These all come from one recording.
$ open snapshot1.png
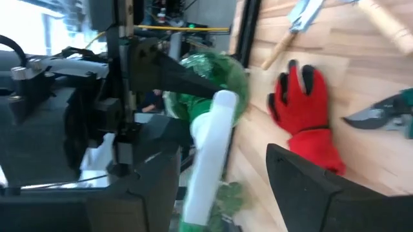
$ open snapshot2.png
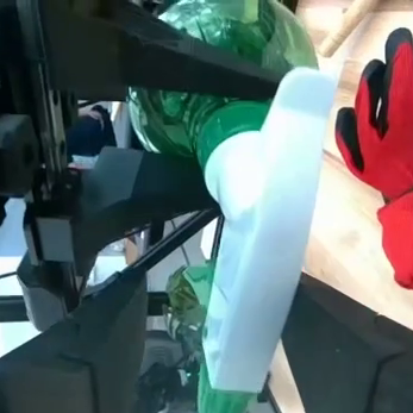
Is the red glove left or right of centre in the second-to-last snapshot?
Right
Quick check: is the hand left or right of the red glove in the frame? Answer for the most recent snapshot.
Left
